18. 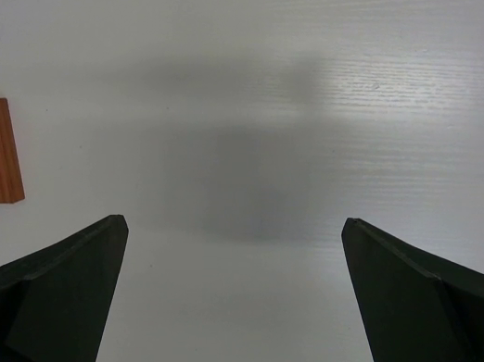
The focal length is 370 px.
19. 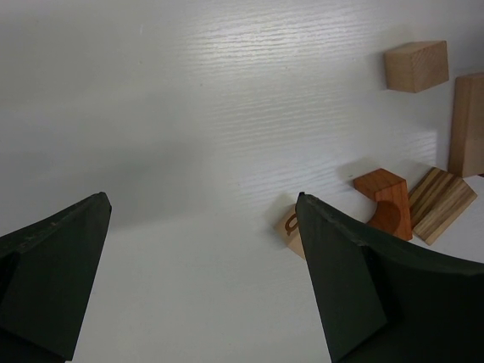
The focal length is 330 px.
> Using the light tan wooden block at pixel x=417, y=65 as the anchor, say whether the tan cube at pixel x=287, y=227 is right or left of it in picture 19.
Left.
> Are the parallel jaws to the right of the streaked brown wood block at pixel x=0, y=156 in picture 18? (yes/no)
Yes.
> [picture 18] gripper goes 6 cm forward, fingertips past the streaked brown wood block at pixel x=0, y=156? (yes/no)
No.
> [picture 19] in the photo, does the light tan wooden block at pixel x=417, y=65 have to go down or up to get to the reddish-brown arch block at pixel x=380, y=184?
Down.
